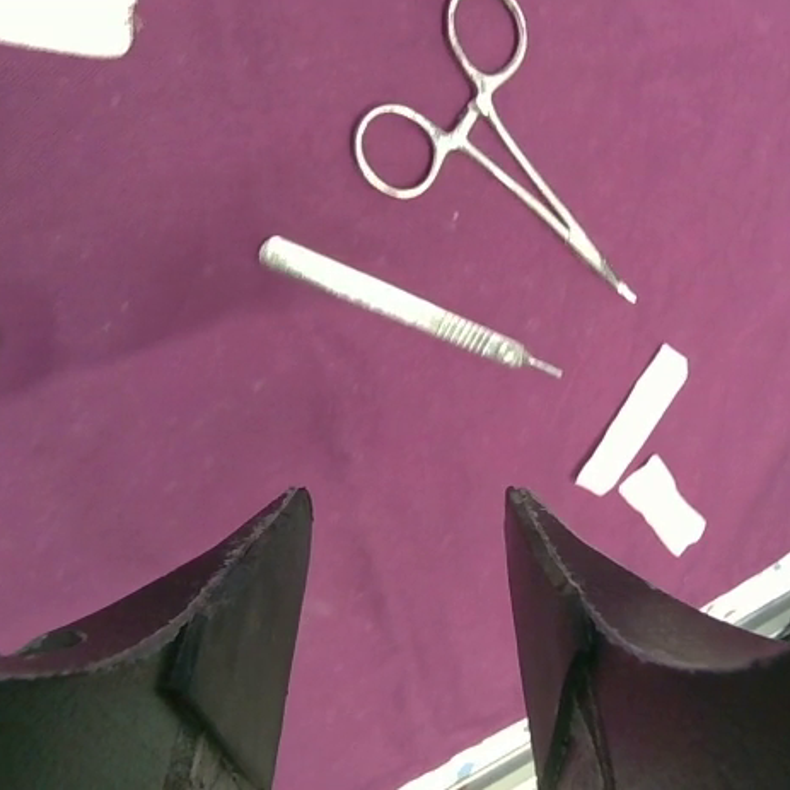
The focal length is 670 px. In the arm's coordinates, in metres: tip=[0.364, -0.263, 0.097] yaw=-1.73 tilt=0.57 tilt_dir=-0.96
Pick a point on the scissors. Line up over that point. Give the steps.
Scissors: pixel (447, 142)
Where the gripper would land: (314, 362)
Error right in the picture ≈ 0.044 m
Error up in the picture ≈ 0.065 m
Picture right, in the arm's axes = (cos(yaw), sin(yaw)) = (cos(-1.73), sin(-1.73)) = (-0.159, -0.987)
Picture up, in the arm's axes = (-sin(yaw), cos(yaw)) = (0.987, -0.159)
Move = error right × picture right + error up × picture up = 0.044 × (-0.159, -0.987) + 0.065 × (0.987, -0.159) = (0.057, -0.054) m
Goal = tip + move = (0.364, -0.263) + (0.057, -0.054) = (0.421, -0.317) m
Length of the move = √(0.057² + (-0.054)²) = 0.079 m
Lined up to begin with (within 0.02 m)? 0.079 ≥ 0.02, so no
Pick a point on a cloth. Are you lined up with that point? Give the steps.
Cloth: pixel (744, 133)
Where the gripper would land: (314, 362)
Error right in the picture ≈ 0.169 m
Error up in the picture ≈ 0.064 m
Picture right, in the arm's axes = (cos(yaw), sin(yaw)) = (cos(-1.73), sin(-1.73)) = (-0.159, -0.987)
Picture up, in the arm's axes = (-sin(yaw), cos(yaw)) = (0.987, -0.159)
Move = error right × picture right + error up × picture up = 0.169 × (-0.159, -0.987) + 0.064 × (0.987, -0.159) = (0.036, -0.177) m
Goal = tip + move = (0.364, -0.263) + (0.036, -0.177) = (0.400, -0.440) m
Length of the move = √(0.036² + (-0.177)²) = 0.181 m
Lined up (within 0.02 m)? 0.181 ≥ 0.02, so no
